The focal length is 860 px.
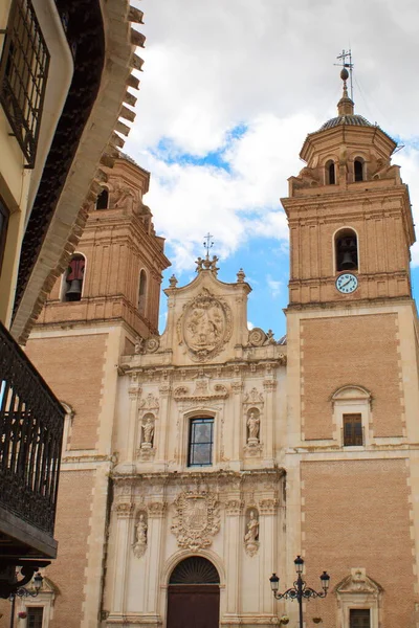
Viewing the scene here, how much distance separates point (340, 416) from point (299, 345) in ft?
8.40

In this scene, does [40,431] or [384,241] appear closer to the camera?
[40,431]

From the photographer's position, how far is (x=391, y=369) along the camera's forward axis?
81.5 feet

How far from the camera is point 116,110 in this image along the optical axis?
827cm

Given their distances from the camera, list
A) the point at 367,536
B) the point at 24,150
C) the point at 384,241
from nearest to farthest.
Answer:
the point at 24,150 → the point at 367,536 → the point at 384,241

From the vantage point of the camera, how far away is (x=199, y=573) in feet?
81.1

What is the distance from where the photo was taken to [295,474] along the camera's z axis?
79.4 ft

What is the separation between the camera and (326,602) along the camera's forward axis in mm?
22547

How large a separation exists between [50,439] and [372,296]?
20383 millimetres

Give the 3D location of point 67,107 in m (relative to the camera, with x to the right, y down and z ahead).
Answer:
(-1.31, -1.91, 7.97)

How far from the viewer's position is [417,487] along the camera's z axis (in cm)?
2316

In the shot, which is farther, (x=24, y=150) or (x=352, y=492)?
(x=352, y=492)

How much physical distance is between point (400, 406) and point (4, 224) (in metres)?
19.4

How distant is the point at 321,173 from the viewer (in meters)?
29.2

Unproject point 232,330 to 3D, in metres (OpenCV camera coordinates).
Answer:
(0.71, 0.51, 27.36)

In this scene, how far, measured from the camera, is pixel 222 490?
82.4ft

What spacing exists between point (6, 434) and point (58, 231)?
15.1 ft

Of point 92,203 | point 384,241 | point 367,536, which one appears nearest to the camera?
point 92,203

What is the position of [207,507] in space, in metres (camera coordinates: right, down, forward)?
(-0.05, 5.60, 25.03)

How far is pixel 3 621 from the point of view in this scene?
24.8 meters

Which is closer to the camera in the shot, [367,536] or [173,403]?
[367,536]

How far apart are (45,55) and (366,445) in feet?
62.3

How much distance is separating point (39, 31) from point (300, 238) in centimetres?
2170
